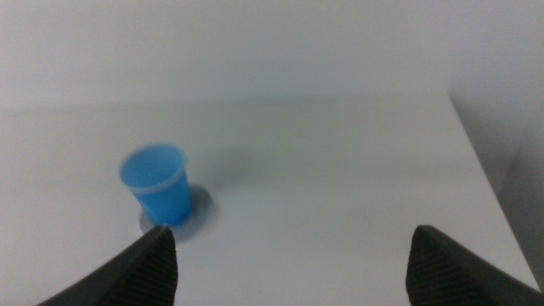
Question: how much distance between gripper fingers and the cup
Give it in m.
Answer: 0.331

